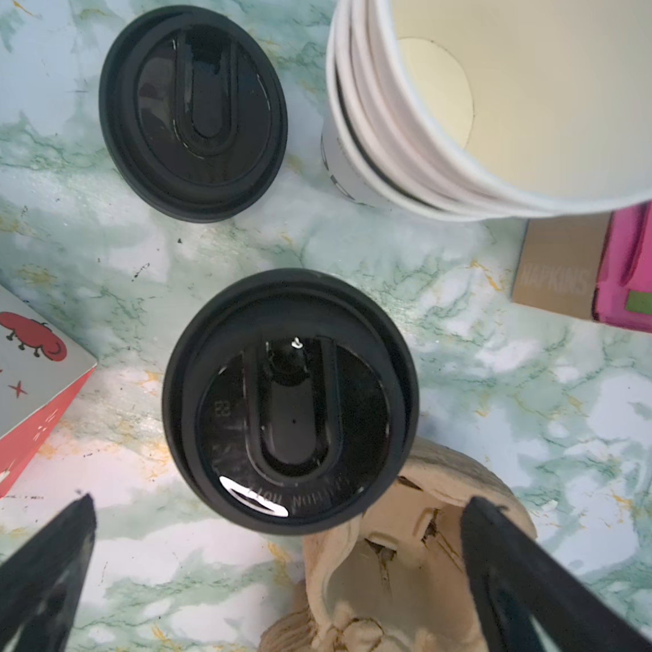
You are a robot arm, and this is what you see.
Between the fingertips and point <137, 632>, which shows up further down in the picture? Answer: point <137, 632>
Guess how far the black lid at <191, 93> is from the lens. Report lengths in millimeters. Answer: 166
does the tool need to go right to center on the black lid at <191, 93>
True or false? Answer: false
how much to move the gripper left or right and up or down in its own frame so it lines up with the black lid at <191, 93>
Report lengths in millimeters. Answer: left: 35, up: 89
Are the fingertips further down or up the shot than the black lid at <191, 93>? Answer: down
